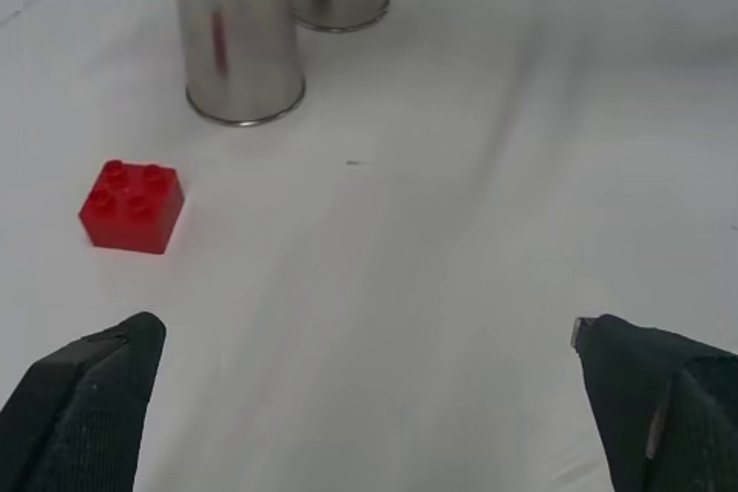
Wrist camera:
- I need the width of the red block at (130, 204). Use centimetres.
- The red block at (130, 204) measures 3.7 cm across.
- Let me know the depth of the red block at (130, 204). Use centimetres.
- Relative to the camera, the red block at (130, 204) sits at a depth of 24.1 cm.
